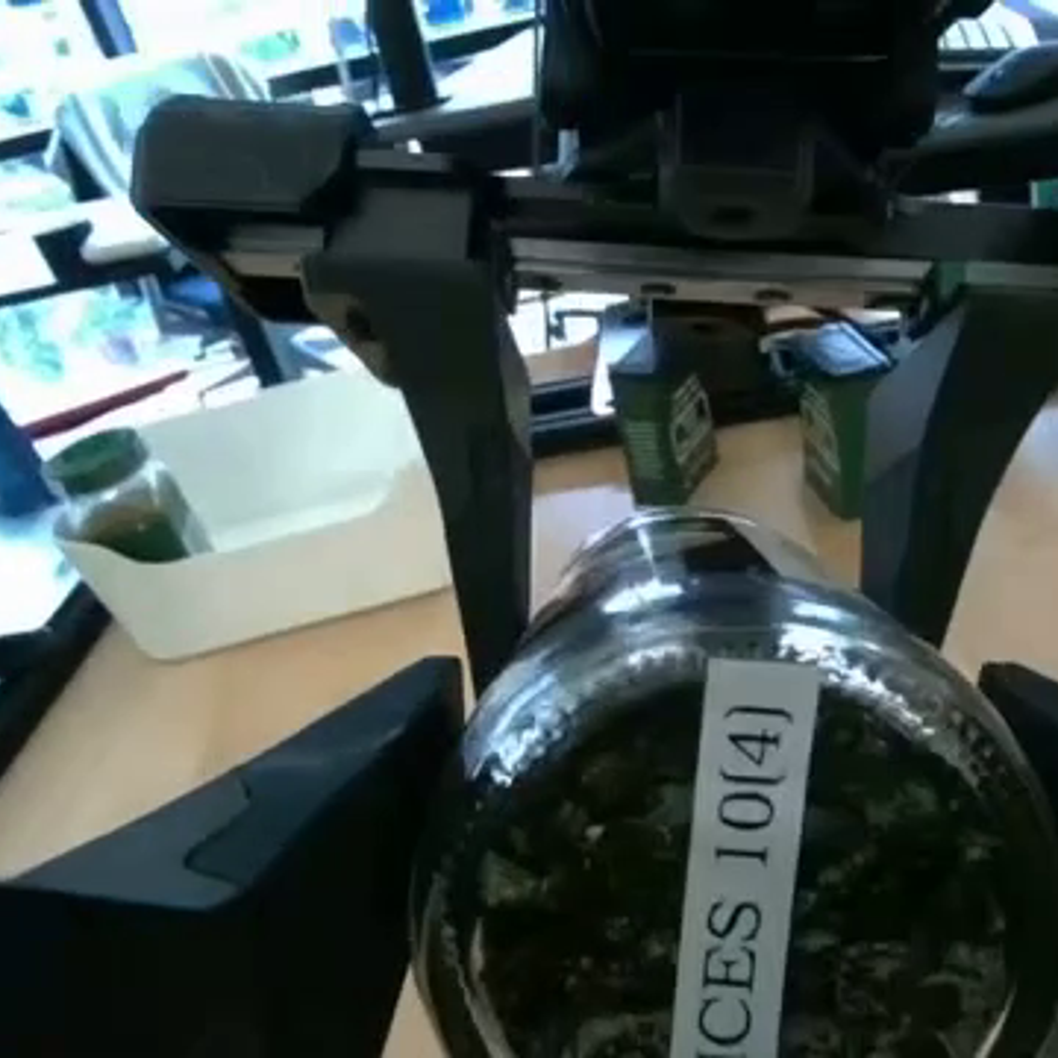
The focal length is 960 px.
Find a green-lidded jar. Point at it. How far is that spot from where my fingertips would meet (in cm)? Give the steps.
Where the fingertips would meet: at (726, 705), depth ≈ 11.0 cm
Green-lidded jar: at (130, 515), depth ≈ 44.3 cm
Ahead = object depth - fingertip depth = 44.3 - 11.0 = 33.3 cm
Right of the fingertips ≈ -24.7 cm
Down from the fingertips ≈ -3.0 cm
Distance = √(ahead² + right² + down²) = √(33.3² + (-24.7)² + (-3.0)²) = 41.6 cm
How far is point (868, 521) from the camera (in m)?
0.17
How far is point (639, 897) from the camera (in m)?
0.07
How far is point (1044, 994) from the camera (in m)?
0.07
